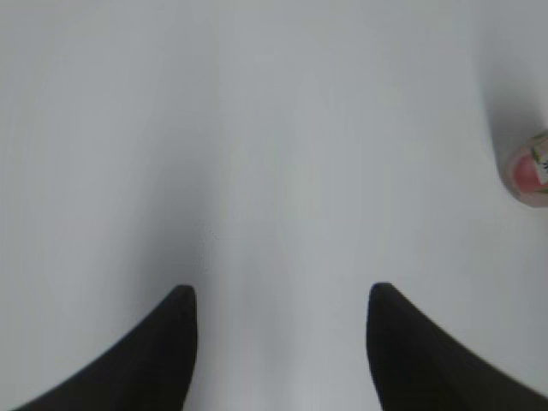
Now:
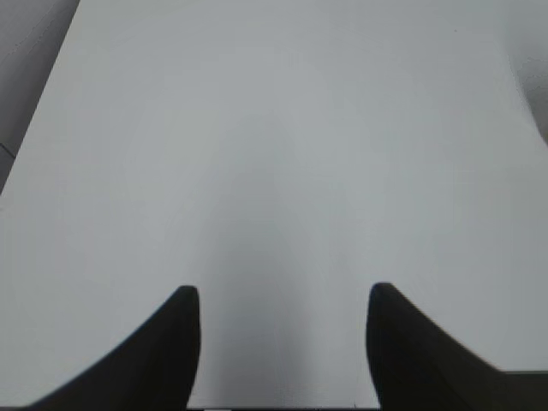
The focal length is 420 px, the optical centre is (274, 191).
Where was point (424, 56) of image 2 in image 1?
[390, 62]
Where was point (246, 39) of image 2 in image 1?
[180, 16]
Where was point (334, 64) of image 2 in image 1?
[287, 64]
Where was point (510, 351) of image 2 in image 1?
out of view
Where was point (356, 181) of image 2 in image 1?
[306, 226]
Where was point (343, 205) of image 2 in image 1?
[291, 256]
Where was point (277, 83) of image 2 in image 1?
[219, 85]
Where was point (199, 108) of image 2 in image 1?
[121, 114]
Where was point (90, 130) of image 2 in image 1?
out of view
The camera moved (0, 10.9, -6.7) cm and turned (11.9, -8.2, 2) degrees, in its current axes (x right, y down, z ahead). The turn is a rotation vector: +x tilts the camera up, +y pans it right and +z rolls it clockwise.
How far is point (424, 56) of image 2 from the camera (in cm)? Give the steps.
Same point in image 1: (390, 62)
Lens distortion: small
Without the rotation = (390, 62) rotated by (-11.9, 8.2, -2) degrees = (448, 144)
Shift in y = 144 − 56 = 88 px
Pixels from centre = 144 − 191 = -47 px
Depth = (focal length × move down − pixels from centre × move ahead) / shift = (420 × 10.9 − (-47) × (-6.7)) / 88 = (4578 − 314.9) / 88 = 4263.1 / 88 = 48.4 cm
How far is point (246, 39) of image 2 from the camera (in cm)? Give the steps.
Same point in image 1: (180, 16)
Lens distortion: small
Without the rotation = (180, 16) rotated by (-11.9, 8.2, -2) degrees = (241, 116)
Shift in y = 116 − 39 = 77 px
Pixels from centre = 116 − 191 = -75 px
Depth = (focal length × move down − pixels from centre × move ahead) / shift = (420 × 10.9 − (-75) × (-6.7)) / 77 = (4578 − 502.5) / 77 = 4075.5 / 77 = 52.9 cm
